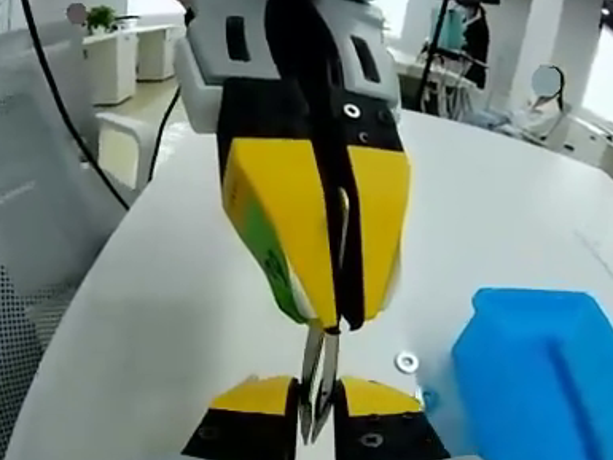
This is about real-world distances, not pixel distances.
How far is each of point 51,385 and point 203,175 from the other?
26.3 cm

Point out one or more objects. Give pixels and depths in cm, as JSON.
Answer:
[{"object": "blue container", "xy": [564, 403], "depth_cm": 16.5}, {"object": "small washer", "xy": [406, 360], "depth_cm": 19.7}]

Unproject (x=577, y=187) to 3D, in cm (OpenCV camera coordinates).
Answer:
(60.2, -9.5, 56.9)

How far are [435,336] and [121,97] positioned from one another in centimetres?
353.3

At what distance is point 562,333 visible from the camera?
0.658ft

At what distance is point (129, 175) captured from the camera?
66.10 inches

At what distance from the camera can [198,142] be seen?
425 mm

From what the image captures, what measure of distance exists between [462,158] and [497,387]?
473 mm

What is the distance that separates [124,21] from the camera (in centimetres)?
317.3

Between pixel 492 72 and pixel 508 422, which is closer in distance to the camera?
pixel 508 422

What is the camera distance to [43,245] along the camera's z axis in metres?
0.21

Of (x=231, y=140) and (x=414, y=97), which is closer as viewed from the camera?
(x=231, y=140)

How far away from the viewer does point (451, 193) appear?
1.332 ft

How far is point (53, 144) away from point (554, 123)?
2.45 meters

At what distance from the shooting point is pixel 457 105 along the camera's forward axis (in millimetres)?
2106

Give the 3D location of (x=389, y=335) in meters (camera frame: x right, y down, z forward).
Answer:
(0.055, 0.071, 0.213)

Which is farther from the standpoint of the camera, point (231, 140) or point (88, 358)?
point (88, 358)

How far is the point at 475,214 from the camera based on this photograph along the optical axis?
0.37 meters
